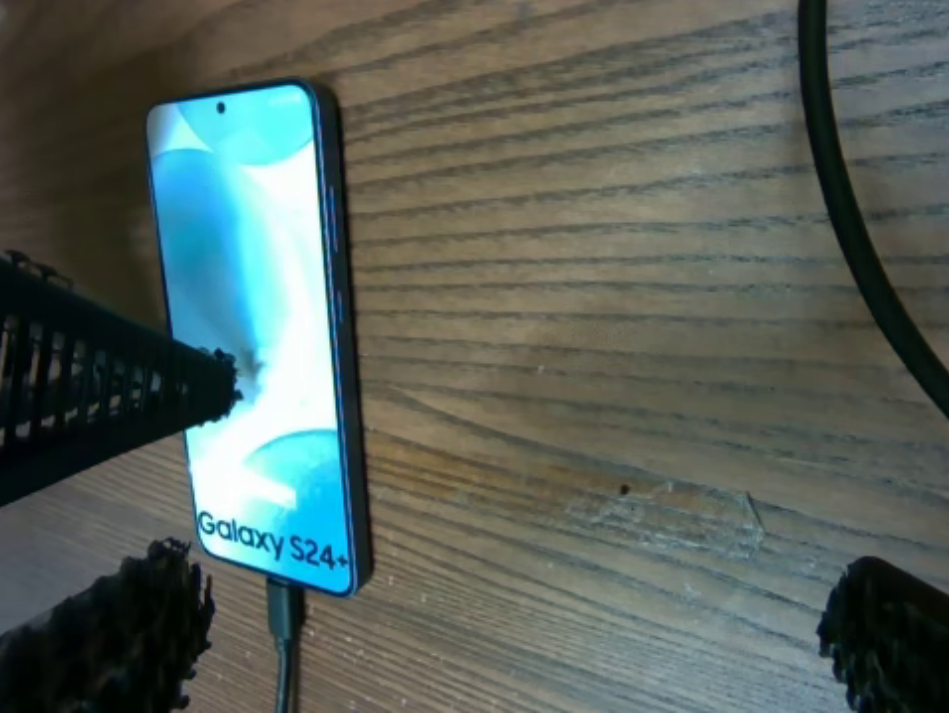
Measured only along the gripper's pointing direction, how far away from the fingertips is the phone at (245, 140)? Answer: 121 millimeters
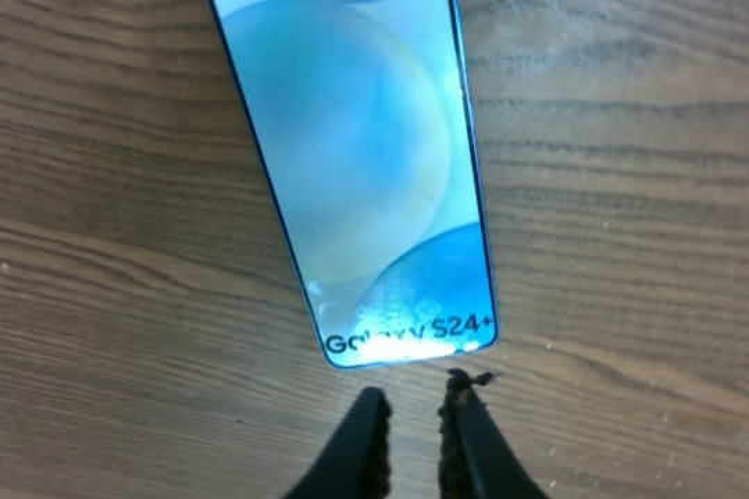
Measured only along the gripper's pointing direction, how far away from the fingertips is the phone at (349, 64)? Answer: 86 millimeters
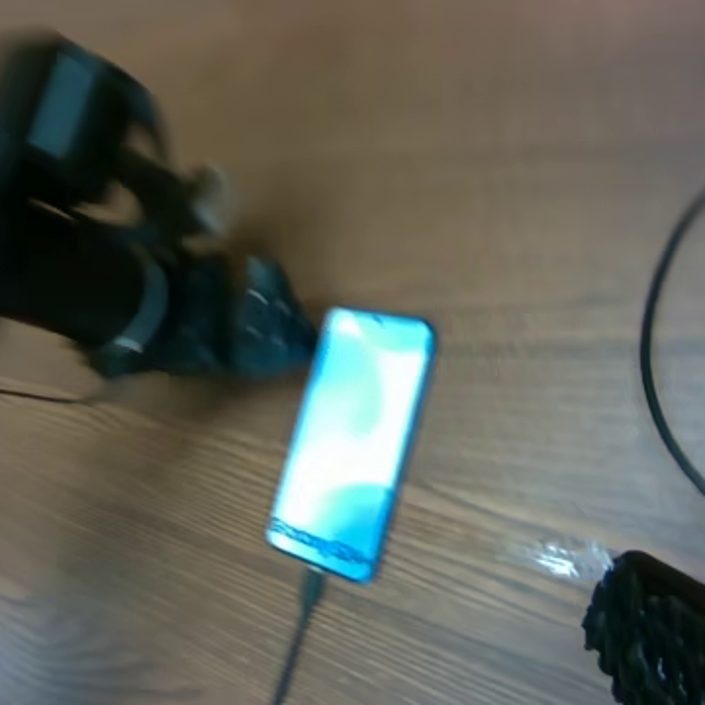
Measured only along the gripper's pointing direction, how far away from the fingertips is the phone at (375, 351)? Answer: 289 millimeters
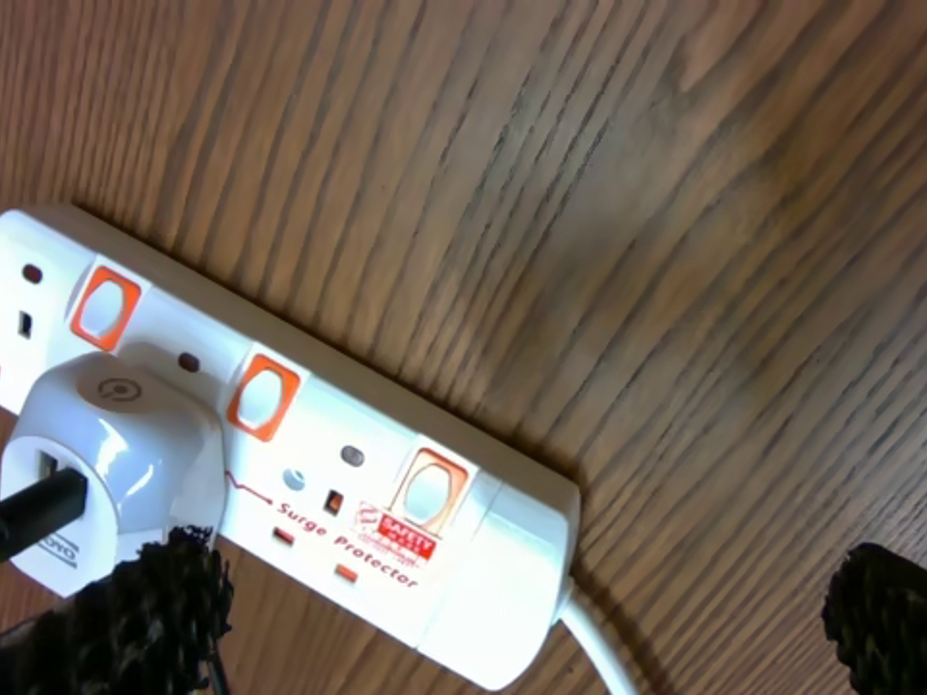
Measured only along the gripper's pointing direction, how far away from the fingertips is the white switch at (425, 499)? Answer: 68 millimeters
